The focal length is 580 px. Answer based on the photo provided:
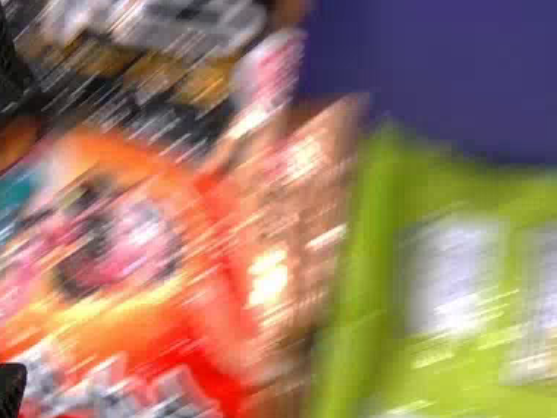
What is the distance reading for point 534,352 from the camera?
0.213m

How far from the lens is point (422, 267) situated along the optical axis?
0.229 meters

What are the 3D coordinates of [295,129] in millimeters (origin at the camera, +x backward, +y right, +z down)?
(-242, 7, -33)

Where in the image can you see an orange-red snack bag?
[109,307]

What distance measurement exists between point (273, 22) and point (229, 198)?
0.078m

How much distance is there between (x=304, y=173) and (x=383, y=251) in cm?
4.5

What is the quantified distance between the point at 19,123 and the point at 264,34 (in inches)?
4.72

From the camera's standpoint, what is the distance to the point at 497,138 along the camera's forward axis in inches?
9.53

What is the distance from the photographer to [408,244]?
0.233 metres

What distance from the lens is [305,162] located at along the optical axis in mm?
240

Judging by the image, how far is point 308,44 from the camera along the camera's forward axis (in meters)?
0.262

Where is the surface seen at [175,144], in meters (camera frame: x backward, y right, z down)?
(-0.248, -0.045, -0.028)

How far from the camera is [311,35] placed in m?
0.262

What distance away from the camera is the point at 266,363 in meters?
0.233

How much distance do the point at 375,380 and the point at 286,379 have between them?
0.117 feet

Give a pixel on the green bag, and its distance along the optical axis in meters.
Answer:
(519, 365), 0.213 meters
